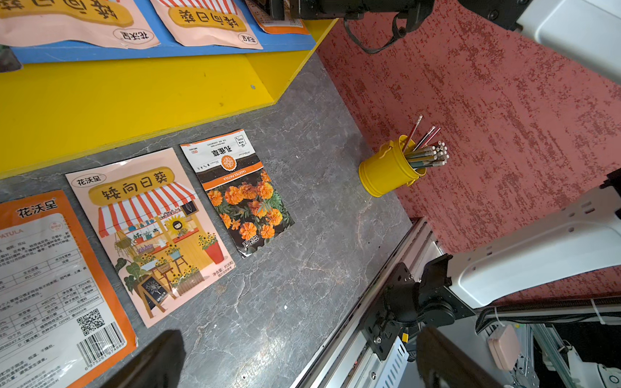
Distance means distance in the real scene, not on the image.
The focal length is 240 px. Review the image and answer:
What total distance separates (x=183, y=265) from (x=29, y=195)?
0.156 m

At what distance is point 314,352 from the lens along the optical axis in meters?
0.350

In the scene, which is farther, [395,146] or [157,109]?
[395,146]

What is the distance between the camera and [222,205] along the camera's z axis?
343mm

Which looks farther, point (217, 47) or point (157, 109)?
point (157, 109)

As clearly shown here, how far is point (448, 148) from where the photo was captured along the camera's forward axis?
0.628 m

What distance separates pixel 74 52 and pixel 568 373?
59.26 inches

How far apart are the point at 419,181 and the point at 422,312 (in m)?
0.397

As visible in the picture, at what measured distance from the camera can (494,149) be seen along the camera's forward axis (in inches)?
22.66

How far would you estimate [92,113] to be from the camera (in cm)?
27.5

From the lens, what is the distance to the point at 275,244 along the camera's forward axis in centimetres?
37.4

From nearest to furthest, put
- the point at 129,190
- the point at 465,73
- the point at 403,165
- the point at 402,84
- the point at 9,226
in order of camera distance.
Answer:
the point at 9,226 < the point at 129,190 < the point at 403,165 < the point at 465,73 < the point at 402,84

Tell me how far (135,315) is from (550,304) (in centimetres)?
83.6

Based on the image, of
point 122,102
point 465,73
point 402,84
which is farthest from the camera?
point 402,84

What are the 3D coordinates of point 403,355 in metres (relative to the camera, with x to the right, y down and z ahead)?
(0.173, 0.283, 0.456)

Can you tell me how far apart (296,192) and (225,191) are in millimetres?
133

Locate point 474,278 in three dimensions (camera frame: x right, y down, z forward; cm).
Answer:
(21.7, 10.7, 33.2)

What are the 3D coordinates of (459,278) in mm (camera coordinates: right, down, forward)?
(206, 111, 347)

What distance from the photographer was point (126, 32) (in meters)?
0.193

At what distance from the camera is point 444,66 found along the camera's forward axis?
1.909 ft

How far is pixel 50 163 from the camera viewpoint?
0.238 m

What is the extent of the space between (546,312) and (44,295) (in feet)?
2.922

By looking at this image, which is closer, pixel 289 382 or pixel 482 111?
pixel 289 382
